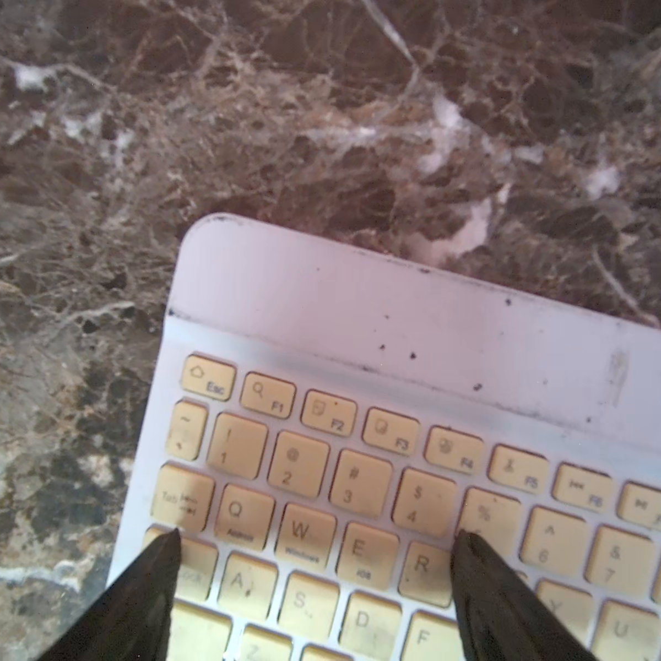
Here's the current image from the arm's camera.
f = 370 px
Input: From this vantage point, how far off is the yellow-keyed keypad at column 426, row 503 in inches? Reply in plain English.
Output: 3.9 in from the camera.
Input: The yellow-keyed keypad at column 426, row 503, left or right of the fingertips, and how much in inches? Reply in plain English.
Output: My estimate is 1.2 in to the right.
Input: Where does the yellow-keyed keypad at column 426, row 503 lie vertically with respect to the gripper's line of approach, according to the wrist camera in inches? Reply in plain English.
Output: Offset is 0.3 in up.
